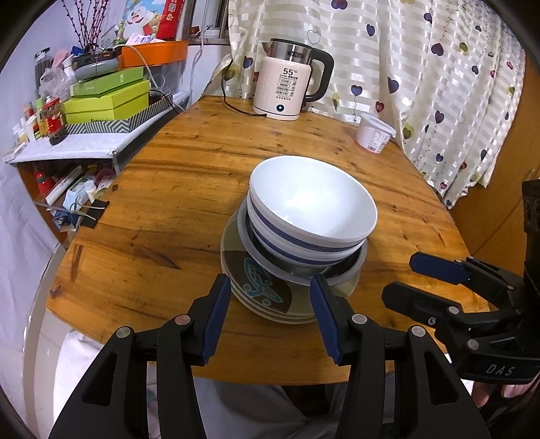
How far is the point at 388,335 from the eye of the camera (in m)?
0.067

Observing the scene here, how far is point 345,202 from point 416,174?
54.7 centimetres

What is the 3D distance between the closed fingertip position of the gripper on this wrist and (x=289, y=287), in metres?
0.060

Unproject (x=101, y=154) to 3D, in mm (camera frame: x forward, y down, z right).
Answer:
(320, -155, -359)

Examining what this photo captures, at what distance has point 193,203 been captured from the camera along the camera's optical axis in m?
0.266

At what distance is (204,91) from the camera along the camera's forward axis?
54.6 cm

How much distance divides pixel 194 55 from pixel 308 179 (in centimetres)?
74.8

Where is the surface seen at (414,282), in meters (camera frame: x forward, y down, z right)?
(0.247, 0.084, 0.219)

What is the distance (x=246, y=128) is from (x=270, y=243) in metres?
0.387

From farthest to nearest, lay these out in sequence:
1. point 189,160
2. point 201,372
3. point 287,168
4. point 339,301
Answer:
point 189,160, point 287,168, point 201,372, point 339,301

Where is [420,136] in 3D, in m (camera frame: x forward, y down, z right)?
(0.647, -0.382, 0.650)

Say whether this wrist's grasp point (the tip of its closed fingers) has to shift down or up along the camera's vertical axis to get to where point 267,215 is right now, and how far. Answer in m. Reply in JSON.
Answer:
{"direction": "up", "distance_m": 0.042}

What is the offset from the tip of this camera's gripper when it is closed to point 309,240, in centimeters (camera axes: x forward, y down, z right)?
(0.2, -2.6, 2.7)

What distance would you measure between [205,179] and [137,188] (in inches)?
4.25

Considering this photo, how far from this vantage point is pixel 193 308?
85mm

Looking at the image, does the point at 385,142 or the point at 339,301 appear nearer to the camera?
the point at 339,301

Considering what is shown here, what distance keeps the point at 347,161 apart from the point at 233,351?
0.432 m

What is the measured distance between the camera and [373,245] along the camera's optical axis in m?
0.279

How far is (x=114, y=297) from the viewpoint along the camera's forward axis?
6.40 inches

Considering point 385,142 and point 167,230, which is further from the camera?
point 385,142

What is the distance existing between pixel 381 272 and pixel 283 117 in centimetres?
47.5

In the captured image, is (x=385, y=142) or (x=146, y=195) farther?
(x=385, y=142)

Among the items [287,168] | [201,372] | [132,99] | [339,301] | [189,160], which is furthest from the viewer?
[132,99]

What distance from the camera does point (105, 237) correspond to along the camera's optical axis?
202 millimetres

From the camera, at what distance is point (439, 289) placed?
0.801 ft

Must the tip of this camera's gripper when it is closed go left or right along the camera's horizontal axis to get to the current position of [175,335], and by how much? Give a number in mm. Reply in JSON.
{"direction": "left", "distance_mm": 35}

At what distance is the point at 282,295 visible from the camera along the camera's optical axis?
174 millimetres
